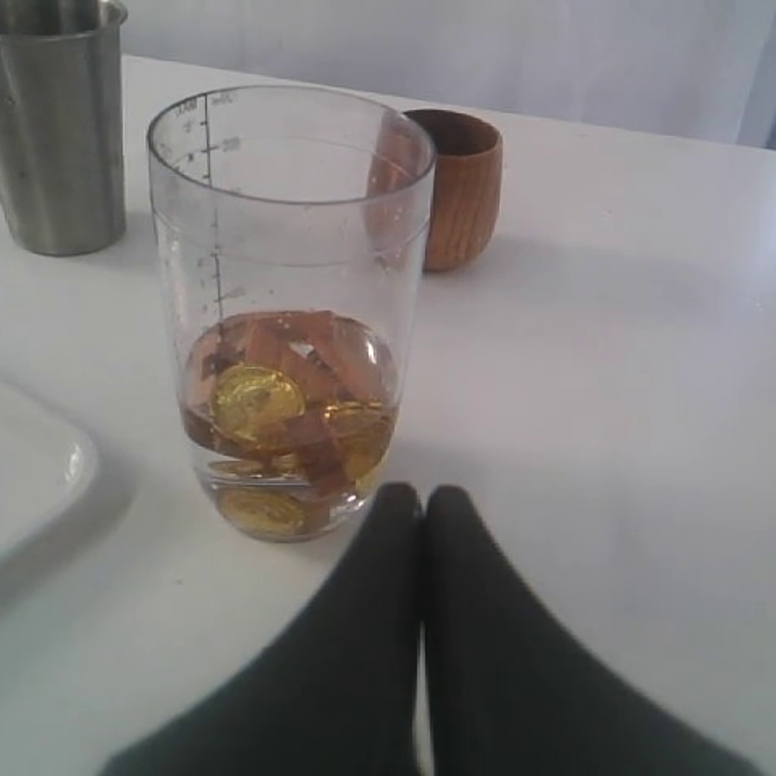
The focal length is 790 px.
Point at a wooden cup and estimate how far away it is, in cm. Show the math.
Location: (456, 185)
Opposite edges: (451, 112), (470, 262)
Size in pixels = √((470 - 451)² + (262 - 112)²) = 151 px
Physical size ≈ 9.0 cm
Distance from the camera = focal length · physical size / size in pixels = 790 · 9.0 / 151 = 47.1 cm
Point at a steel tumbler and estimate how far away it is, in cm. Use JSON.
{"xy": [42, 122], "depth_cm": 40.1}
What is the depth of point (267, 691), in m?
0.067
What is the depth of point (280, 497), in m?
0.285
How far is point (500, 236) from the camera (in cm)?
53.0
